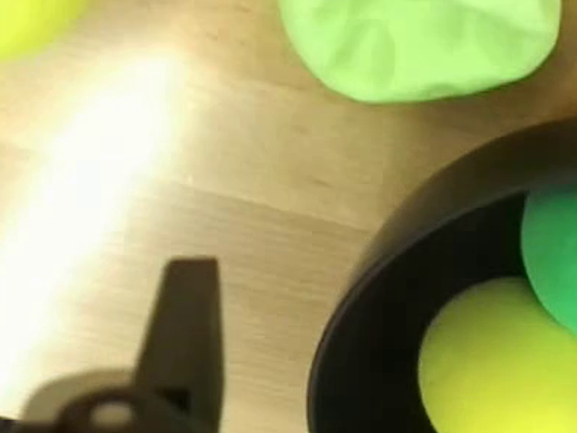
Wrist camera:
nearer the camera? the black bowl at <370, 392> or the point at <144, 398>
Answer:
the point at <144, 398>
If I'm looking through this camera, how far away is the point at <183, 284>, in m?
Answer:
0.144 metres
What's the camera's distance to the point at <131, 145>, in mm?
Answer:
327 millimetres
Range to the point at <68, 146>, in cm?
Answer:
33.1 centimetres
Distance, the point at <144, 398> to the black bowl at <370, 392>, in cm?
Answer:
21.3 centimetres
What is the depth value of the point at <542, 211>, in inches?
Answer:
10.6 inches
